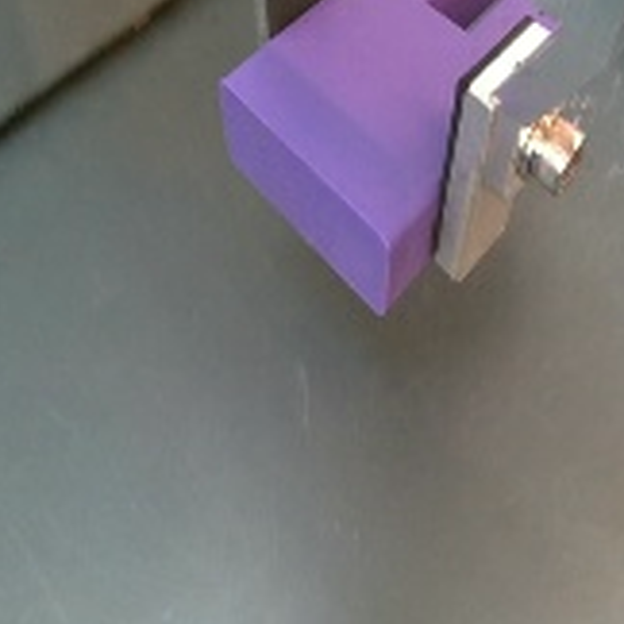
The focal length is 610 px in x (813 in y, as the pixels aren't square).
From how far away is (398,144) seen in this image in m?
0.134

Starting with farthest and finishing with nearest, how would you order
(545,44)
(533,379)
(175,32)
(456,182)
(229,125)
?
(175,32) → (533,379) → (229,125) → (456,182) → (545,44)

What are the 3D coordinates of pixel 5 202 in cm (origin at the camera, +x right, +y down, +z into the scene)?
(-10.6, -2.9, 21.1)

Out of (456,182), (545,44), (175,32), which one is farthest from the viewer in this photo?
(175,32)

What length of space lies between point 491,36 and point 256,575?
0.389 ft

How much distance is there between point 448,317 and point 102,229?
11.6cm

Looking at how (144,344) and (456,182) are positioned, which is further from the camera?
(144,344)

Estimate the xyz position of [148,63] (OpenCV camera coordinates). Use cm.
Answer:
(-6.5, -7.4, 23.9)

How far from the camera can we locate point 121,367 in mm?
182

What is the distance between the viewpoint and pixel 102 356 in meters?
0.184

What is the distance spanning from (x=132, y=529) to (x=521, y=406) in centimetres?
10.9

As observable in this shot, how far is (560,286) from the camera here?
0.186 meters

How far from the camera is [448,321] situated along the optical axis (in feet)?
0.600

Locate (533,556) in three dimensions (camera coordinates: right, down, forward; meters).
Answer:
(0.056, 0.047, 0.153)

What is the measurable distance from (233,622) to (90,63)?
0.171 m

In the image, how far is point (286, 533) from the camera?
15.9cm

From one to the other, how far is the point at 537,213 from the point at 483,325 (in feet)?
0.132

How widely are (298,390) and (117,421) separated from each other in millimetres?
52

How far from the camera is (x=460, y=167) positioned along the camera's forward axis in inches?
4.59

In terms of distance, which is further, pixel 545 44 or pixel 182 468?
pixel 182 468

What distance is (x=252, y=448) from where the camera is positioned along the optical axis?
0.169 metres

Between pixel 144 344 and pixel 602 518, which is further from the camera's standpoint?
pixel 144 344

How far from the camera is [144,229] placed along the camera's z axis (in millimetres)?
204
